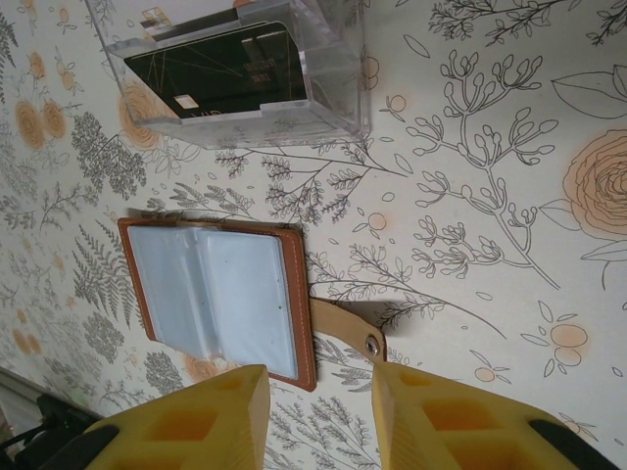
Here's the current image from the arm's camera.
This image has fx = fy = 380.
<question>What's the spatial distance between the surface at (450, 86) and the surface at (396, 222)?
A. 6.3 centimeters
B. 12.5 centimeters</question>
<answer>A</answer>
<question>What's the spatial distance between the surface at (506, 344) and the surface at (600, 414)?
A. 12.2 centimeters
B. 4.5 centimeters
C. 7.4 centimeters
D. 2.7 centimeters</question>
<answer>B</answer>
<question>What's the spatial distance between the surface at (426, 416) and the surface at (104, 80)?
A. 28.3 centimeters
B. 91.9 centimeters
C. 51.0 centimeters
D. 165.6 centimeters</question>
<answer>A</answer>
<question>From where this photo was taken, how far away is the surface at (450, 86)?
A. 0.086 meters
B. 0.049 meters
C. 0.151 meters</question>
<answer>C</answer>
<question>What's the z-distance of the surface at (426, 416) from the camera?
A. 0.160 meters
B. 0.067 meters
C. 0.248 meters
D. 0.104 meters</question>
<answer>B</answer>
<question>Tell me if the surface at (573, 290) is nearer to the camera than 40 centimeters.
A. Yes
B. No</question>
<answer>A</answer>
